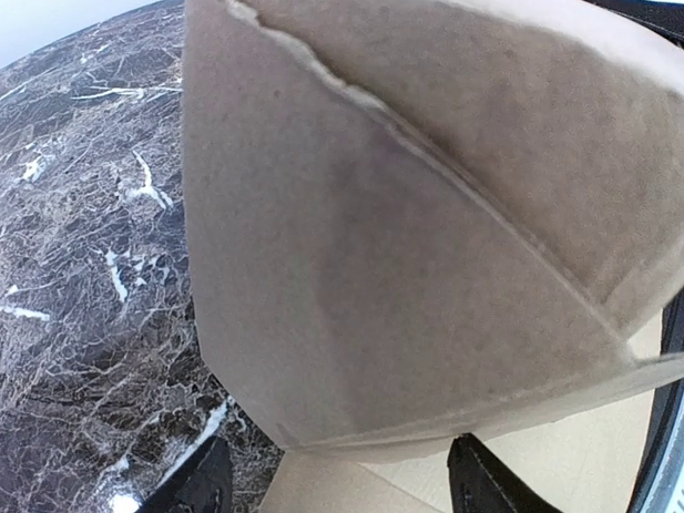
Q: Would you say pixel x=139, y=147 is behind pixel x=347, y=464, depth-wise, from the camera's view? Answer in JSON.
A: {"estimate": true}
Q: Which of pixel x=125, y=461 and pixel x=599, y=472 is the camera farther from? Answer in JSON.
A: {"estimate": "pixel x=599, y=472"}
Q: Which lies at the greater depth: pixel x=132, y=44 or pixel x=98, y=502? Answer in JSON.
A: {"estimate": "pixel x=132, y=44"}
